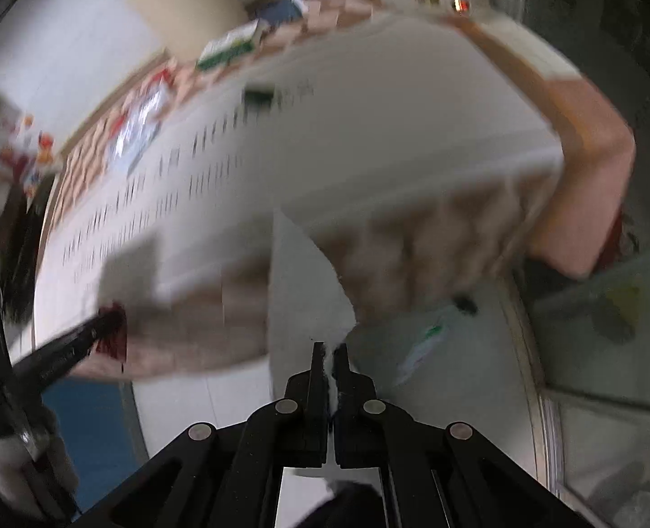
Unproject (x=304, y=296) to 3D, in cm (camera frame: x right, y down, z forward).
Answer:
(-1.0, 1.6, 13.6)

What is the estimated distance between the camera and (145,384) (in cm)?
113.0

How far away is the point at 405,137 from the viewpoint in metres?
0.182

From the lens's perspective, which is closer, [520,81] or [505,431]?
[520,81]

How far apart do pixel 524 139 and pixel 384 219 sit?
0.131 metres

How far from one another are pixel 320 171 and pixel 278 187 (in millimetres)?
33

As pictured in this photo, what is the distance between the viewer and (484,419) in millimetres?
708

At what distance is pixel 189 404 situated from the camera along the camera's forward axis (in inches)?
40.54

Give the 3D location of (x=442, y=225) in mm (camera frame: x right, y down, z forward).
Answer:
(87, -29, 193)

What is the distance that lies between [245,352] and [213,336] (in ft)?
0.393

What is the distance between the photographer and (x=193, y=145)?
0.841 feet

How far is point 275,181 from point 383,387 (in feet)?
2.712

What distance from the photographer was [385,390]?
839mm

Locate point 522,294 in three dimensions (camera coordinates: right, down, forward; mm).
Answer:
(653, 90, 754)

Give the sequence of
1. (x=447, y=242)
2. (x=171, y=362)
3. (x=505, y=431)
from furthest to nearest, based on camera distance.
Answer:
(x=505, y=431), (x=171, y=362), (x=447, y=242)

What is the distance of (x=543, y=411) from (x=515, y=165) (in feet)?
3.104

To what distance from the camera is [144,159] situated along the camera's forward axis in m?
0.290

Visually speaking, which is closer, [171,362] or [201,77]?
[201,77]

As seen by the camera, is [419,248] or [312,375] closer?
[312,375]

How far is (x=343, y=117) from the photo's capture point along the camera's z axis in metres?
0.204

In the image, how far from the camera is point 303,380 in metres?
0.098

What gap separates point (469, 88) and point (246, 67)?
0.865 feet

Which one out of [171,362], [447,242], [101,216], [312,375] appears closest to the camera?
[312,375]
